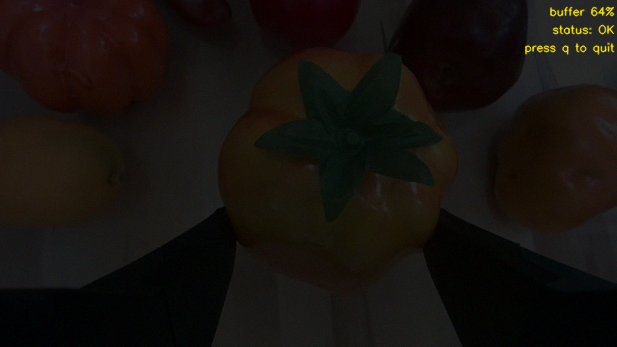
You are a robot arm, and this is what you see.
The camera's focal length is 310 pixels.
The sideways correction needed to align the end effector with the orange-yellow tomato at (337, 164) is 0.3 cm left.
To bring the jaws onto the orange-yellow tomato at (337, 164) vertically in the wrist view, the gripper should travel 2.9 cm up.
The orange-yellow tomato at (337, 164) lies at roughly 8.0 cm from the camera.
